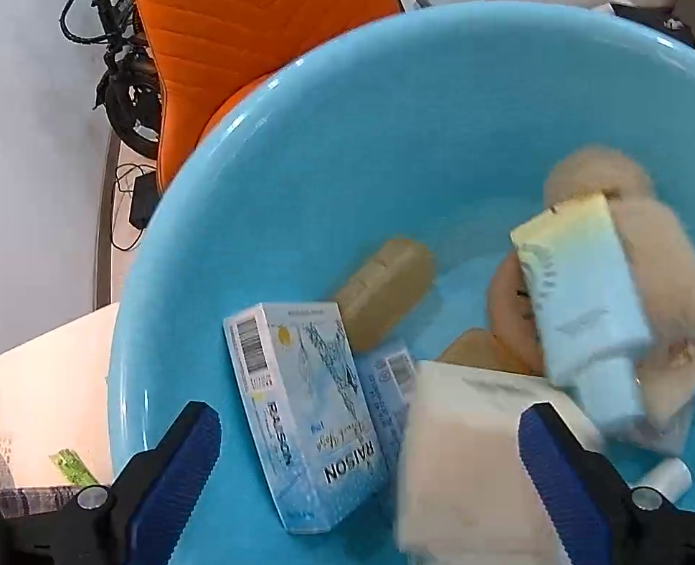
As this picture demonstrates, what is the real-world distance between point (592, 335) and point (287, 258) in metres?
0.12

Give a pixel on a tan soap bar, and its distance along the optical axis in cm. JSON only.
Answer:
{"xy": [385, 292], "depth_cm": 20.4}

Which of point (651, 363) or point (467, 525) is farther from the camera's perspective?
point (651, 363)

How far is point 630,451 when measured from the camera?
17.3 cm

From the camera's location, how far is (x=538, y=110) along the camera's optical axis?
178 millimetres

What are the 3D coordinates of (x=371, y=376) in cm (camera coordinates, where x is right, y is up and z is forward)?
(1.1, -4.3, 20.1)

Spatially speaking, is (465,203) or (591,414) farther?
(465,203)

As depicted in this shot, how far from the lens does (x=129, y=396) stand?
0.402 feet

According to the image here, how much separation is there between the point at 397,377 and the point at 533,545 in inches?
3.91

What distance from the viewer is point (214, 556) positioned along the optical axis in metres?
0.11

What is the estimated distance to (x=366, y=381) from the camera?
0.20m

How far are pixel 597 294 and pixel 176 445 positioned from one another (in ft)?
0.46

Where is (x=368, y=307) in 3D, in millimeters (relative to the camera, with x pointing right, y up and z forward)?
(9, -11, 200)

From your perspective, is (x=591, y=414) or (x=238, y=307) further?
(x=238, y=307)

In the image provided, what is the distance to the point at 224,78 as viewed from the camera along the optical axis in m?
0.66

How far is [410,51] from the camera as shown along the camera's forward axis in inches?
6.44

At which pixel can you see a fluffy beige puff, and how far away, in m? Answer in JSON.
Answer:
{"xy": [657, 270], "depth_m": 0.136}

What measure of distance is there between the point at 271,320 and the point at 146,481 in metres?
0.08

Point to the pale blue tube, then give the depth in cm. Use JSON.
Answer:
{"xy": [582, 305], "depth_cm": 14.2}

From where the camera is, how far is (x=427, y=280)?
0.722ft

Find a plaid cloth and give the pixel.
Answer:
[11,500]

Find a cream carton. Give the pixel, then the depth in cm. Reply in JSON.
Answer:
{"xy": [470, 484], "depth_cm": 12.5}

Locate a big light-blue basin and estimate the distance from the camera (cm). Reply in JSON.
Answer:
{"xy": [298, 204], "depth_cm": 17.7}
